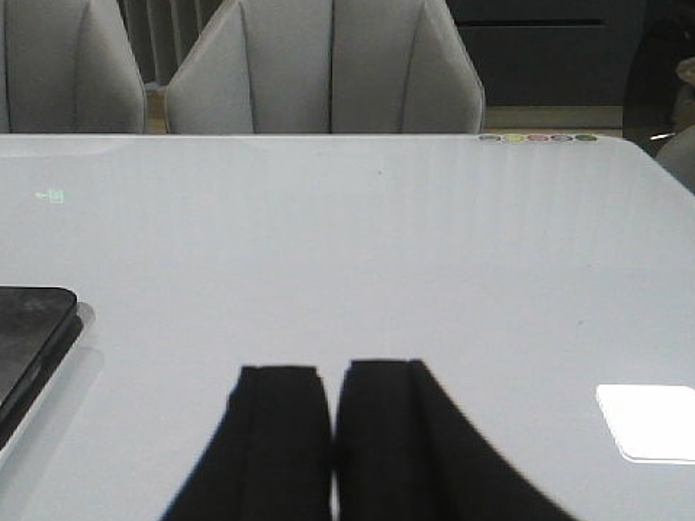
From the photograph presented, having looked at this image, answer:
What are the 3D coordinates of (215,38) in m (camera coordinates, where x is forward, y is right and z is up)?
(1.081, -0.204, 0.343)

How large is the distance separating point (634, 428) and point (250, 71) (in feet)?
2.849

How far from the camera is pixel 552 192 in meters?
0.712

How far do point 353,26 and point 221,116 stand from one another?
0.832 ft

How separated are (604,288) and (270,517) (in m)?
0.501

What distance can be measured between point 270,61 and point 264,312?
711 mm

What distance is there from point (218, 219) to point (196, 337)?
0.195 m

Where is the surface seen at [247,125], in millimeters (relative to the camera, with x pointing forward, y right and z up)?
(1122, -159, 215)

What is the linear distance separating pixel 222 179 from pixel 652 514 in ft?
1.711

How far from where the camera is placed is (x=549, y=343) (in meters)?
0.475

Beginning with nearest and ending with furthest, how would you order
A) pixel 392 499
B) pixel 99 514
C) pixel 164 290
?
pixel 392 499 → pixel 99 514 → pixel 164 290

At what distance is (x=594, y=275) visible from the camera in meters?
0.559

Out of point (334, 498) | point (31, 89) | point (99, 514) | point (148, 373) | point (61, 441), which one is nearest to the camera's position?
point (334, 498)

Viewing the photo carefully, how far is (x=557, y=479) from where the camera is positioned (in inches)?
14.50

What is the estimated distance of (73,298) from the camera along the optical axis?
44.4cm

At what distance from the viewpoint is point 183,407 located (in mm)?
412

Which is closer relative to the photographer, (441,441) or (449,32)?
(441,441)

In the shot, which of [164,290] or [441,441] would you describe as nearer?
[441,441]

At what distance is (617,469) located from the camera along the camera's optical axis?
0.375 metres

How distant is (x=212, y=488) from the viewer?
0.277 ft

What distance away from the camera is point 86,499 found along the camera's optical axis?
0.349 metres

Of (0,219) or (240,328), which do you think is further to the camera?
(0,219)

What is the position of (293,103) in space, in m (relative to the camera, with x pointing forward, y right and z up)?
(1.138, -0.087, 0.253)
